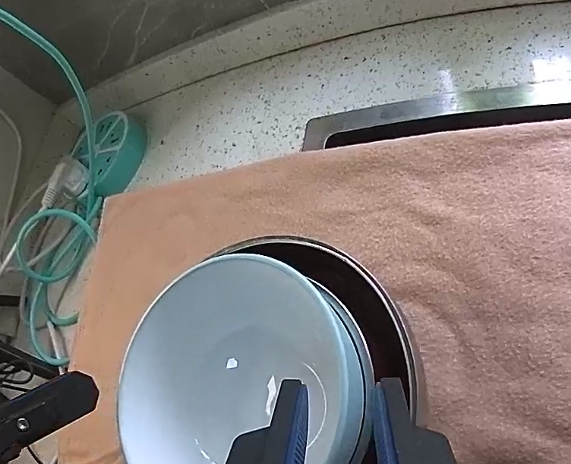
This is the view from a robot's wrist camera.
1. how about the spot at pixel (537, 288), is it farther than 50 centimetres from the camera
No.
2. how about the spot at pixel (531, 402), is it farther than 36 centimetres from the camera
No.
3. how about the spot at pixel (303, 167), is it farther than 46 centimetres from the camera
No.
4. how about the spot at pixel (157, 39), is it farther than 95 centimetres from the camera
No.
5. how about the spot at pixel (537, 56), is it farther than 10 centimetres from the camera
Yes.
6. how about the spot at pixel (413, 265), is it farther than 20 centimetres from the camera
Yes.
